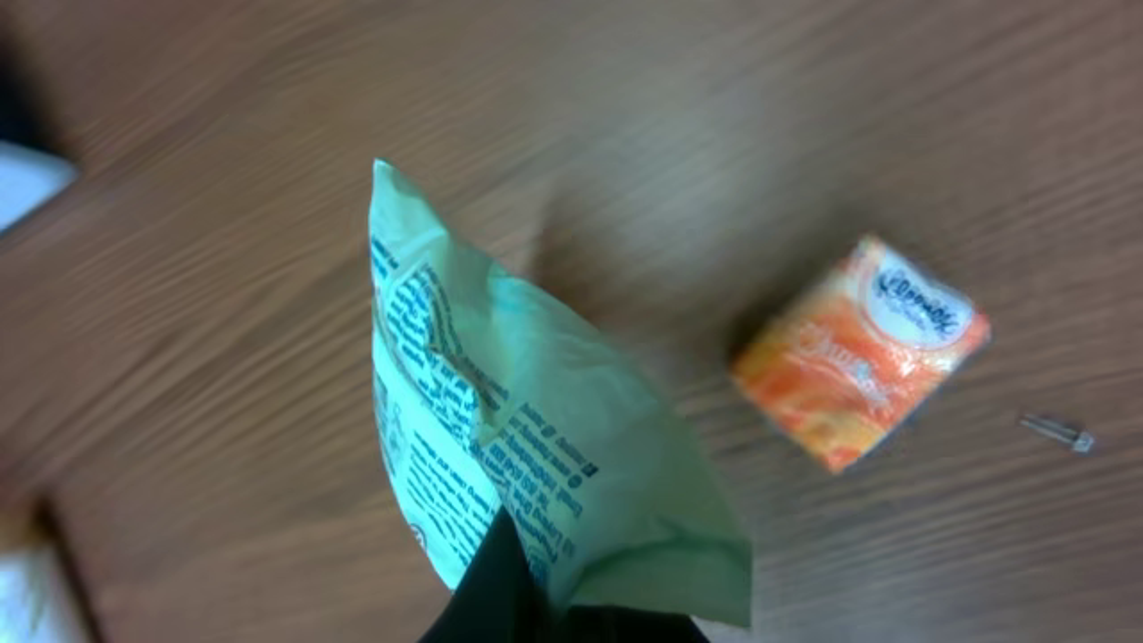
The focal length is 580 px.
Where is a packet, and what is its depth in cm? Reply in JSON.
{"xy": [847, 363], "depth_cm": 20.2}
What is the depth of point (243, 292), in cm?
29.3
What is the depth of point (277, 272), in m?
0.29
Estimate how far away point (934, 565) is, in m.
0.23
